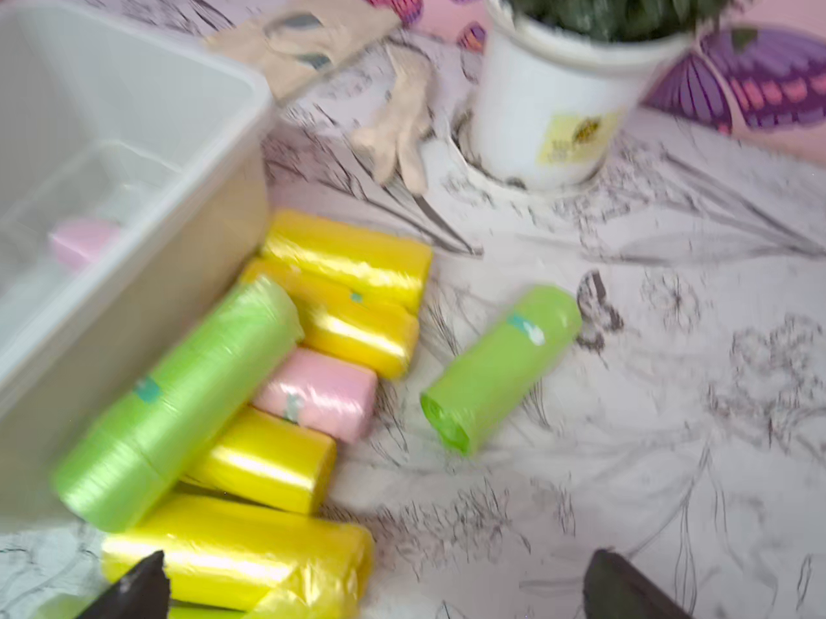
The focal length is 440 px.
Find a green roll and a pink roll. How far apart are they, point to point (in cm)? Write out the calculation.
Green roll: at (486, 382), depth ≈ 29.0 cm
Pink roll: at (322, 390), depth ≈ 28.3 cm
Offset across the image ≈ 10.8 cm
Depth offset = 29.0 - 28.3 = 0.7 cm
Distance = √(offset across the image² + depth offset²) = √(10.8² + 0.7²) = 10.8 cm
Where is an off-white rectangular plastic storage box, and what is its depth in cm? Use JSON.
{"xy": [50, 115], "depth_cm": 33.1}
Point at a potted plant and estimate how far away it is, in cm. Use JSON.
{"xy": [594, 18], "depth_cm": 29.6}
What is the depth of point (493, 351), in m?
0.300
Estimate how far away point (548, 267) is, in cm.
39.1
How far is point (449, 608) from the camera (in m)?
0.268
